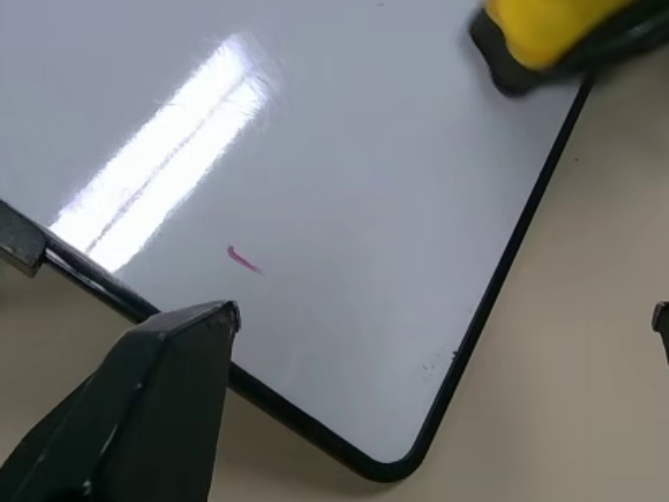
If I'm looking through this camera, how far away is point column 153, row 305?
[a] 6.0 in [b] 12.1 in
[a]
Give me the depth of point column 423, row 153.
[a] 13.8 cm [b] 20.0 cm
[b]
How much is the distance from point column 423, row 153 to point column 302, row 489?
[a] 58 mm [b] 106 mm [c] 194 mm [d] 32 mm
[b]
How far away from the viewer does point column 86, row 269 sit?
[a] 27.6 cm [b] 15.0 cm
[b]
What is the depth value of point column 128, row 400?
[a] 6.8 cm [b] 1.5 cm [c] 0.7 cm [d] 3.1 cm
[a]
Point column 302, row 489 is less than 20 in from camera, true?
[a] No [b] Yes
[b]
